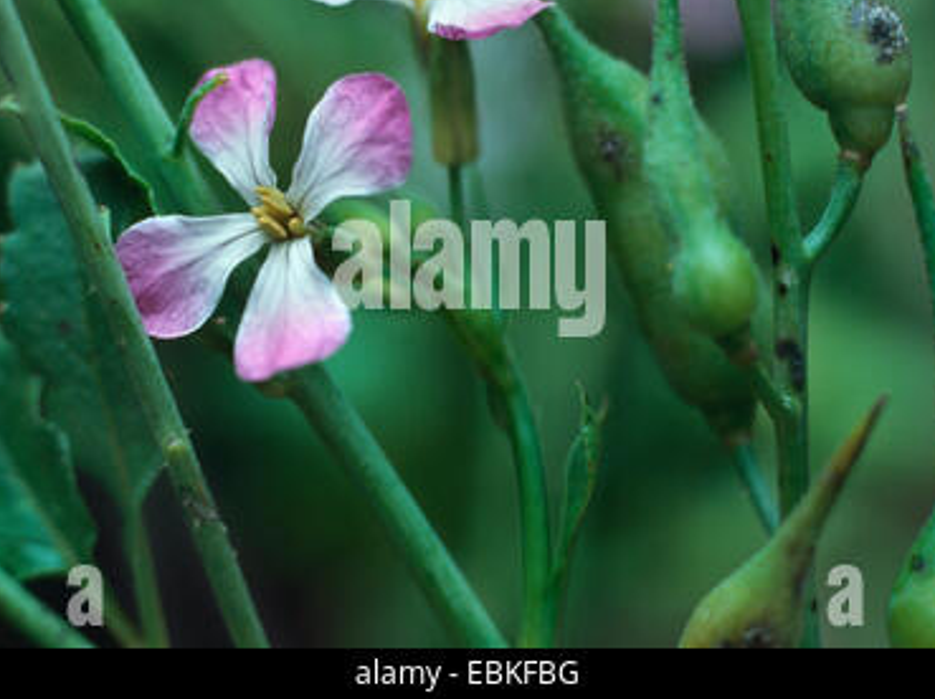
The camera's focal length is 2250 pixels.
Query: Is it the green leaf seen at x=77, y=333 or the elongated seed pod seen at x=776, y=571 that's farther from the camera? Tell me briefly.
Result: The green leaf is further away.
Query: From where this photo was taken, how far away is the green seed pod seen at x=637, y=219? Tell me briefly.
Result: The camera is 19 cm from the green seed pod seen at x=637, y=219.
